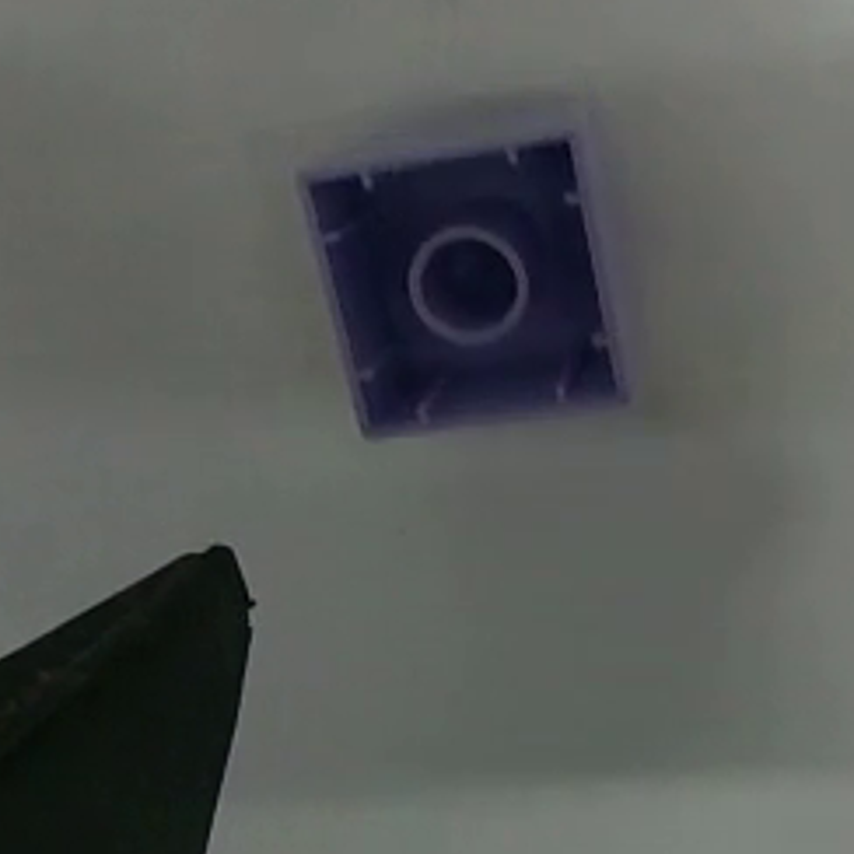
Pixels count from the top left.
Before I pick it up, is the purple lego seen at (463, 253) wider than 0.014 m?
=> Yes.
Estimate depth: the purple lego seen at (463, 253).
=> It's about 6.1 in away.
